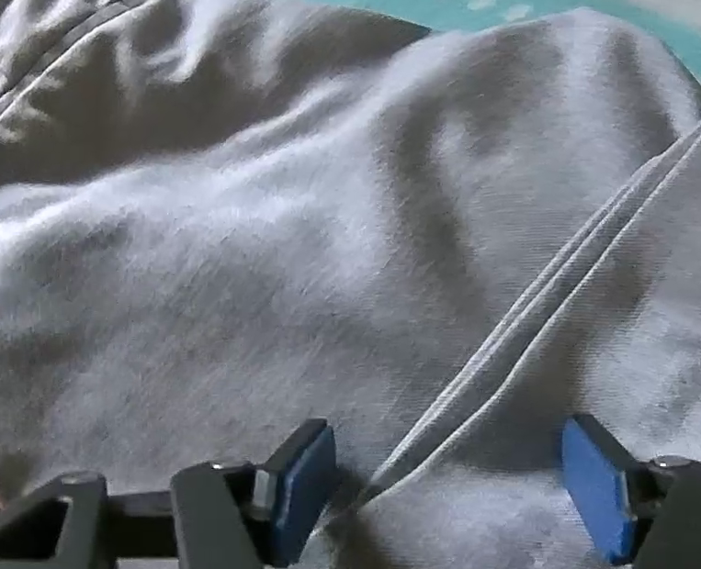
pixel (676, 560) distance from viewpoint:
6.4 cm
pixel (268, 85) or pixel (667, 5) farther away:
Pixel (667, 5)
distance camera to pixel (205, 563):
7.1 cm
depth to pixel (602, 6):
32.7 cm
